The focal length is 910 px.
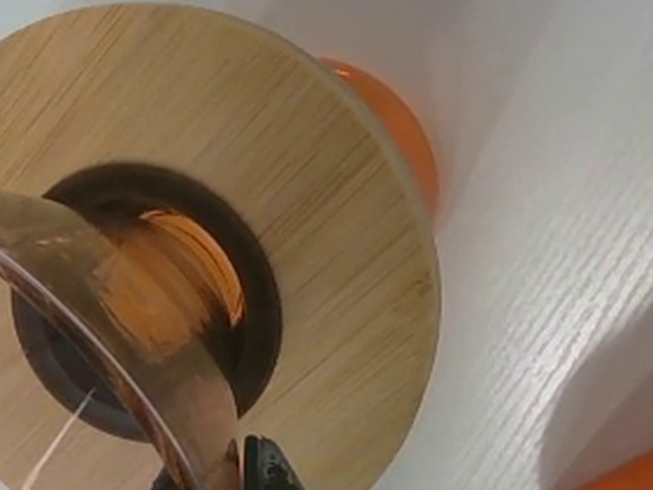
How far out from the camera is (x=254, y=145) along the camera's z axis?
17.0cm

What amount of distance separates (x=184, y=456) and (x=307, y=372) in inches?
2.72

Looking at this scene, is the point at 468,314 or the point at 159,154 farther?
the point at 468,314

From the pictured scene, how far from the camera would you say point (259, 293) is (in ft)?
0.576

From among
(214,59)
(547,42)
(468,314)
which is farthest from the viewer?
(468,314)

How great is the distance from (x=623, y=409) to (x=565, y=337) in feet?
0.104

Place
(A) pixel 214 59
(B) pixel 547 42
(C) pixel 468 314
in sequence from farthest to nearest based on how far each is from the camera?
(C) pixel 468 314
(B) pixel 547 42
(A) pixel 214 59

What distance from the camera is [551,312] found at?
30.8 centimetres

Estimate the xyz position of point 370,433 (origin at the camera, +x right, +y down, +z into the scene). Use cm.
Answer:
(0.9, 3.7, 17.9)

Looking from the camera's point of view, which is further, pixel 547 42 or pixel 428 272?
pixel 547 42

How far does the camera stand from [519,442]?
322 millimetres

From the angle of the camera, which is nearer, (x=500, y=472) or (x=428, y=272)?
(x=428, y=272)

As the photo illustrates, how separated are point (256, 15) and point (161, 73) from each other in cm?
14.2

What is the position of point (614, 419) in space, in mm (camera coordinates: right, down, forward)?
(97, 59, 312)

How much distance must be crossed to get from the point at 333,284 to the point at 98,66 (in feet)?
0.199

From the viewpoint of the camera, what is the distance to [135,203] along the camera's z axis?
17.8 centimetres

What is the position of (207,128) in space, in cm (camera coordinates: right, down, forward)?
(-2.2, -2.1, 17.2)

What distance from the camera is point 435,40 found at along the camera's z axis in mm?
296

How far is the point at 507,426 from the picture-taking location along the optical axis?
1.053ft

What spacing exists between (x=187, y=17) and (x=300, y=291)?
5.4cm

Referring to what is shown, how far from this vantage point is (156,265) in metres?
0.177

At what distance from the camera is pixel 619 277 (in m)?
0.301
